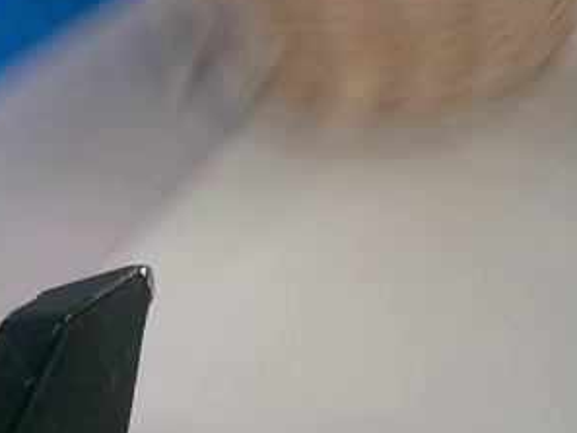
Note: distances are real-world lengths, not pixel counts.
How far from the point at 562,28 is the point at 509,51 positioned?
4.2cm

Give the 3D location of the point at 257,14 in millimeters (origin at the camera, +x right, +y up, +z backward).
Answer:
(-12, 82, -319)

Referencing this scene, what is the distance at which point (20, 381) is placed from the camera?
0.07 meters

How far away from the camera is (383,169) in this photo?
0.34m

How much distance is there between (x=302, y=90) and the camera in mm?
344

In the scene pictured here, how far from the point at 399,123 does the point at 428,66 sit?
40 millimetres

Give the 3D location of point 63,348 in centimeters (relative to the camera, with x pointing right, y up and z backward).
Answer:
(-2.1, -1.3, -7.4)

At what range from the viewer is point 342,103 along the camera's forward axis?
0.34 metres

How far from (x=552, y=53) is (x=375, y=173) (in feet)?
0.37

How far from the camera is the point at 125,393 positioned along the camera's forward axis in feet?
0.30

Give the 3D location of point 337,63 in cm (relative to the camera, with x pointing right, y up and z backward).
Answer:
(2.1, 6.4, -32.3)

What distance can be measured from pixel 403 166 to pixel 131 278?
0.819 ft

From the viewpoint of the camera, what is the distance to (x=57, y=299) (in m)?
0.08

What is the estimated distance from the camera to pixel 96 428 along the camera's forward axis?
82 millimetres

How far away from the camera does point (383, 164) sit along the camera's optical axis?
1.108 ft

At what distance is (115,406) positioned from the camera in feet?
0.29
